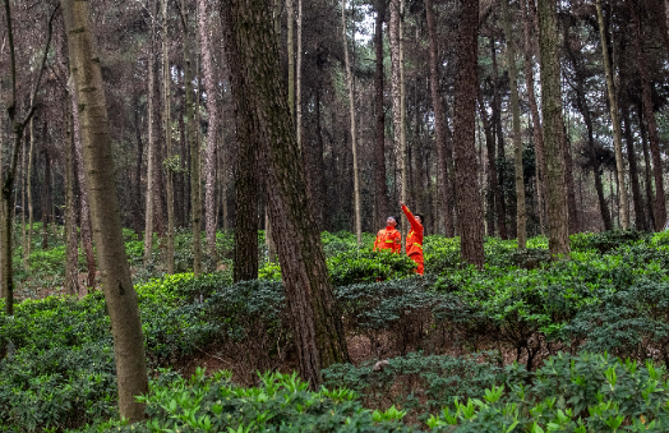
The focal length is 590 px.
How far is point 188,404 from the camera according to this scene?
2.94 metres

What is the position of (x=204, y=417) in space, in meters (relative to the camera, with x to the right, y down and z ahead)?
(-0.58, 0.90, 2.68)

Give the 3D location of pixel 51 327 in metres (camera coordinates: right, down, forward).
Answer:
(-3.44, 1.35, 7.10)

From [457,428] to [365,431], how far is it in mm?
333

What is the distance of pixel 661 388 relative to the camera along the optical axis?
106 inches

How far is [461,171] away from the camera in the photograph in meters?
9.74

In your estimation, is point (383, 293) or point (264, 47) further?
point (383, 293)

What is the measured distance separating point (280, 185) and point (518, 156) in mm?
8789

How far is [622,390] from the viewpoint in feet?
8.88

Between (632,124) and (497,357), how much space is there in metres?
29.3

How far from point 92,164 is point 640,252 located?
23.7 feet

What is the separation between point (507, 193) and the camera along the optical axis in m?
28.2

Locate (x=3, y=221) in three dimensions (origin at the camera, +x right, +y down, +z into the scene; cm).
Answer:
(-425, 7, 737)

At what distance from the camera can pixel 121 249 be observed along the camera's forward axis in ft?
11.3

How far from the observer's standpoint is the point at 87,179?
130 inches

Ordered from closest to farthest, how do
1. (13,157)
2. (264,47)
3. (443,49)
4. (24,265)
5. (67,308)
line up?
(264,47) → (13,157) → (67,308) → (24,265) → (443,49)

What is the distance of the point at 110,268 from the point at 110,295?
0.54 ft

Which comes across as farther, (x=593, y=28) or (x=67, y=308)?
(x=593, y=28)

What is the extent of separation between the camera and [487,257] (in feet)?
38.6

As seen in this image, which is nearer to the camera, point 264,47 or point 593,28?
point 264,47

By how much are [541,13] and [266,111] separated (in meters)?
4.76

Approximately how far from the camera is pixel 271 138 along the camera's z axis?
4586mm

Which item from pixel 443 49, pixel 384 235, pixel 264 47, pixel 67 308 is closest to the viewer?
pixel 264 47
